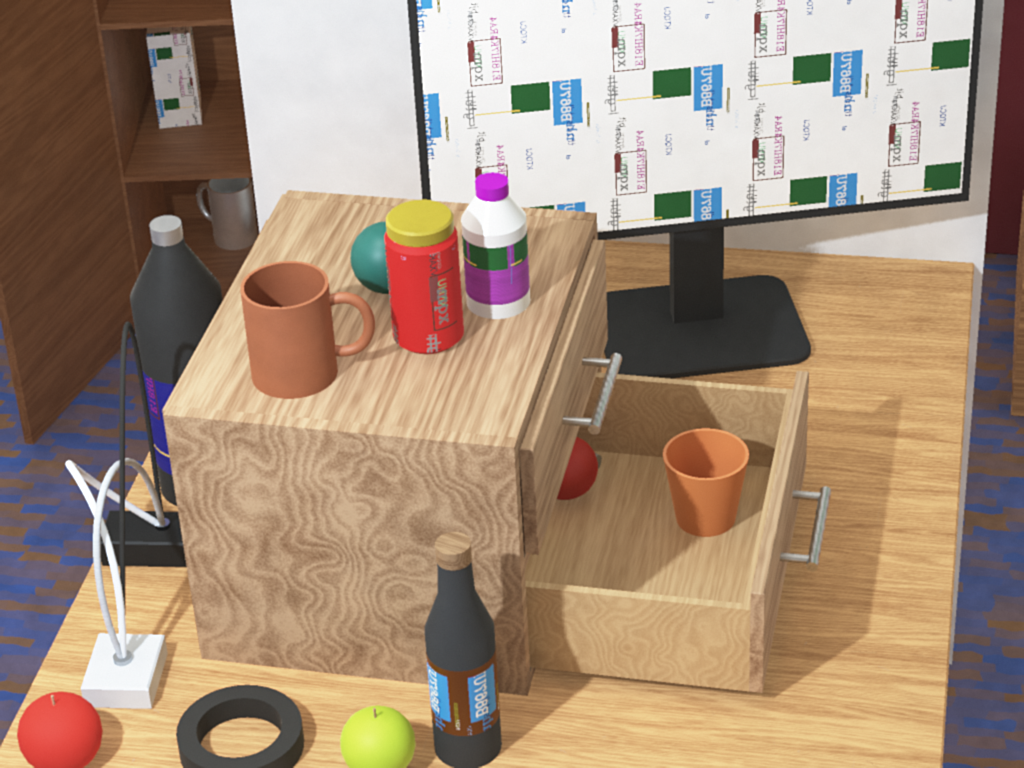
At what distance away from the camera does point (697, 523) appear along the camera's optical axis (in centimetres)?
236.9

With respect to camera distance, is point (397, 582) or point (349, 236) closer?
point (397, 582)

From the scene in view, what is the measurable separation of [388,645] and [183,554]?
27.1 cm

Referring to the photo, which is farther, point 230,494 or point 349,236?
point 349,236

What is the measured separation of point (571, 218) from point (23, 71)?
1292 millimetres

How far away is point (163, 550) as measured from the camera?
2391 millimetres

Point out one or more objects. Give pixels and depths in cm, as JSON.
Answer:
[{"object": "bottle", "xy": [495, 250], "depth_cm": 218.8}]

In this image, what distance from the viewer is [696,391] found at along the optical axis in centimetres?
243.1

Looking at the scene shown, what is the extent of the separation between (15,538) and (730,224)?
50.76 inches

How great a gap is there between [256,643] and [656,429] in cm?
47.2

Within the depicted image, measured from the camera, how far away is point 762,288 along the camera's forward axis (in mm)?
2744

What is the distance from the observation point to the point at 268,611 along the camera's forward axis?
7.349 feet

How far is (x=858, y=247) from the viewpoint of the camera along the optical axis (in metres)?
2.80

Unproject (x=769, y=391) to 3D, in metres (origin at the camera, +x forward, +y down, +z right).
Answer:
(2.413, 0.007, 0.253)

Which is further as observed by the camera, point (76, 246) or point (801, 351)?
point (76, 246)

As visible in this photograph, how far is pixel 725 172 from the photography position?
258.1 centimetres

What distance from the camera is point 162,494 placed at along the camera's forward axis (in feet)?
8.20

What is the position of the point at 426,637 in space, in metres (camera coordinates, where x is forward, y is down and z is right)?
(2.095, 0.216, -0.073)
